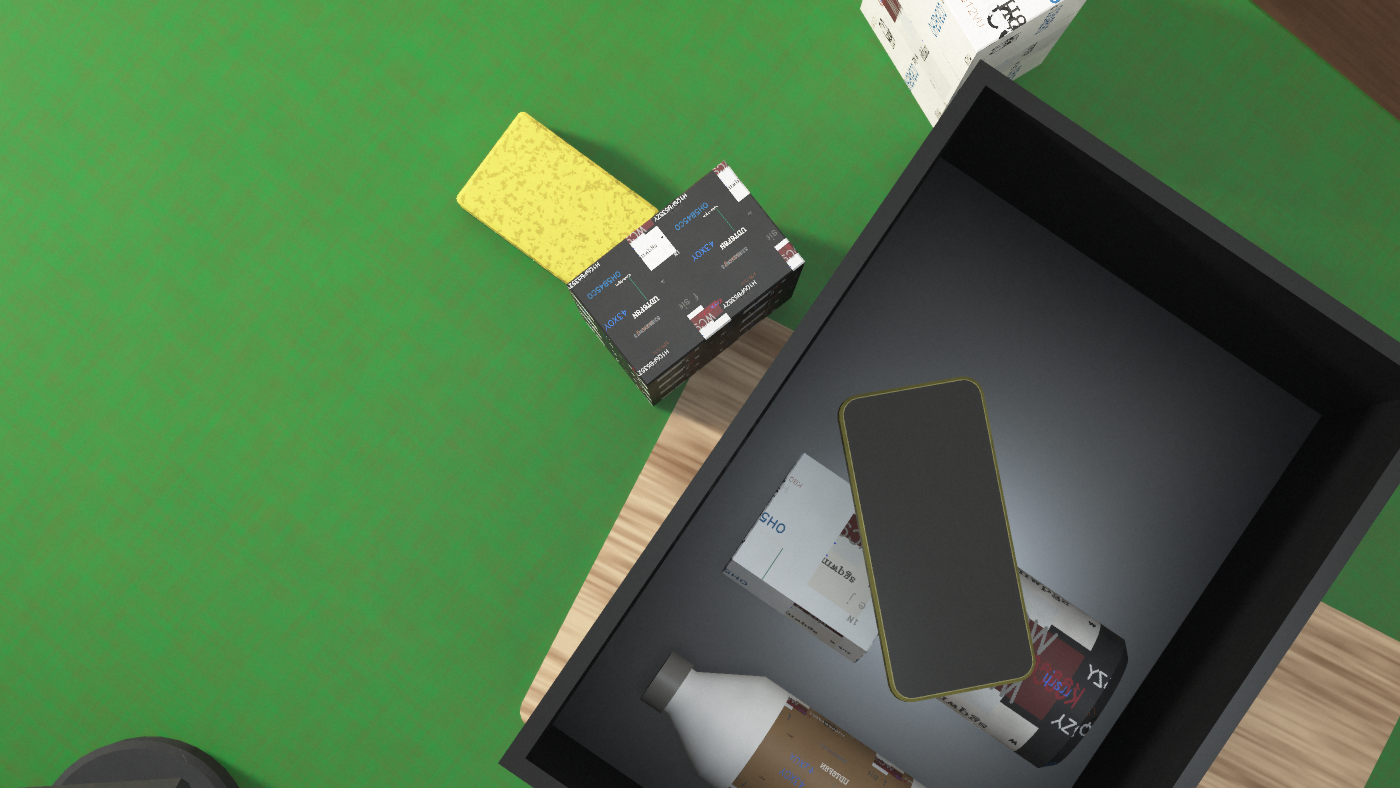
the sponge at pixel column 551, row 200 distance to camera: 1.36m
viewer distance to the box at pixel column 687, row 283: 1.21m
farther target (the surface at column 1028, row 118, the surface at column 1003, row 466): the surface at column 1003, row 466
